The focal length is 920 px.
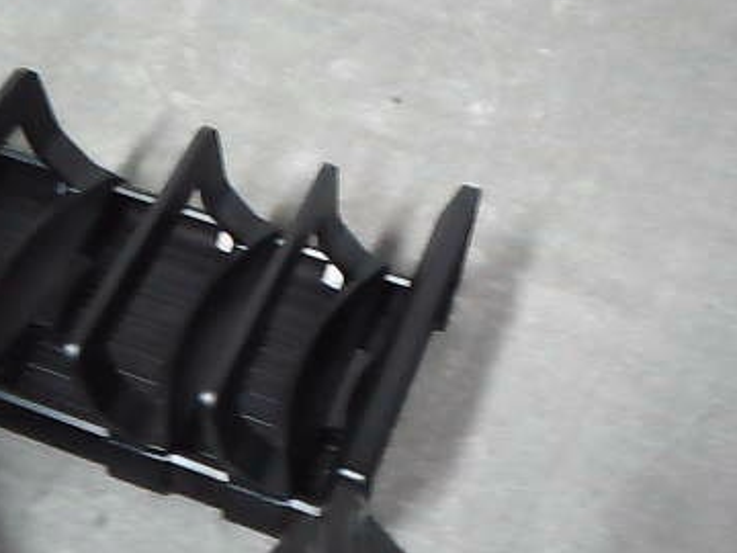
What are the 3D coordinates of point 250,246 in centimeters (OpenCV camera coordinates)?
(-4.7, -1.2, 36.5)

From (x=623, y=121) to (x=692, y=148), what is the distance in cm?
3.4

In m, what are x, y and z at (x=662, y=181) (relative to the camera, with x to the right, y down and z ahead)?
(0.134, -0.043, 0.433)

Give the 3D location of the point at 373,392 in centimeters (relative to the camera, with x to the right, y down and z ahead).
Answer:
(0.2, 3.6, 28.1)

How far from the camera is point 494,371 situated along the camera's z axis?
14.62 inches

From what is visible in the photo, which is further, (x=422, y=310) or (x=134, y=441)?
(x=134, y=441)

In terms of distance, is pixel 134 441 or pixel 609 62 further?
pixel 609 62

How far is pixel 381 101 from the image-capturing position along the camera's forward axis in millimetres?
453

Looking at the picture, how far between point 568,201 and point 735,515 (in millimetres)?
153

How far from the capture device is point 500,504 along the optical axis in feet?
1.113

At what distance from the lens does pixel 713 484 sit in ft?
1.144

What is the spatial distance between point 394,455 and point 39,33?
28.3 centimetres

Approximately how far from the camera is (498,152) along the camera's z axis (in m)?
0.439

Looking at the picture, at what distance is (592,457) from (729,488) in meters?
0.051

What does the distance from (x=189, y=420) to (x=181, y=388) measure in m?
0.012

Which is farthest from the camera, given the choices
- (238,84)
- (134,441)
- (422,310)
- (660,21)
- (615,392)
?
(660,21)

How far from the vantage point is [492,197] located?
16.65 inches

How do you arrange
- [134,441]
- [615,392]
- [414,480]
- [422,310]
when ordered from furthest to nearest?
[615,392] > [414,480] > [134,441] > [422,310]

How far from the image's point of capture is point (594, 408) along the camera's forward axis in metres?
0.364

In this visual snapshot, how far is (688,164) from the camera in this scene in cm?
44.0

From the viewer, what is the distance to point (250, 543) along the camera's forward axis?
0.326 metres

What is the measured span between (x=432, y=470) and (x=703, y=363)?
122 millimetres

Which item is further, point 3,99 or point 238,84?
point 238,84
